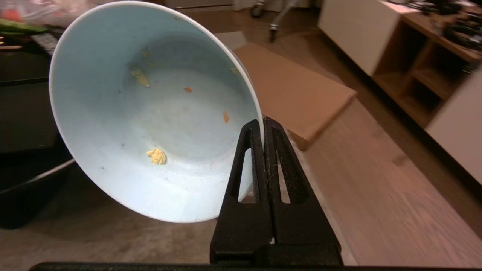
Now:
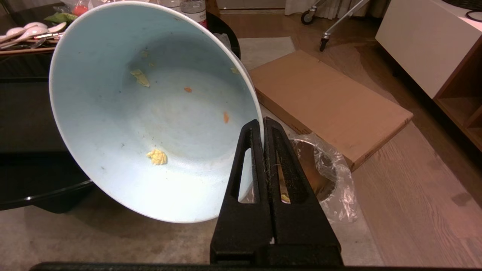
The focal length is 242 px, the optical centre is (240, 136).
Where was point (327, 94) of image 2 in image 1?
[278, 81]
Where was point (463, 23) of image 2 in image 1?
[383, 6]
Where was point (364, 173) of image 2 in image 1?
[318, 149]
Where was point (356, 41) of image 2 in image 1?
[303, 30]
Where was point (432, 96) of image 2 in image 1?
[370, 74]
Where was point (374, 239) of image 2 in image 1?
[330, 205]
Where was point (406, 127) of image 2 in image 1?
[352, 104]
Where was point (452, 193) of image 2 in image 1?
[392, 156]
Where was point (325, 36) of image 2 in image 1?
[273, 27]
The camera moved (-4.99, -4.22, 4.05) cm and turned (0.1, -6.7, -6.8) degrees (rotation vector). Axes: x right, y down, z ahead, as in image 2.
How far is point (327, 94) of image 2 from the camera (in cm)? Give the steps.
Match in image 1: (278, 81)
Lens distortion: small
With the camera's turn undone = (278, 81) rotated by (-0.1, 6.7, 6.8) degrees = (314, 87)
Disparity in x = 314 - 327 = -13 px
Pixels from centre = 314 - 240 = 74 px
Depth = (focal length × move right - pixels from centre × move ahead) / disparity = (242 × (-4.99) - 74 × 4.05) / (-13) = (-1207.58 - 299.7) / (-13) = -1507.28 / (-13) = 115.9 cm
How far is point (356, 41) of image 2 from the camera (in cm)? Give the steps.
Match in image 1: (303, 30)
Lens distortion: small
With the camera's turn undone = (303, 30) rotated by (-0.1, 6.7, 6.8) degrees = (347, 36)
Disparity in x = 347 - 356 = -9 px, too small to triangulate
Depth by eye ≈ 164.8 cm
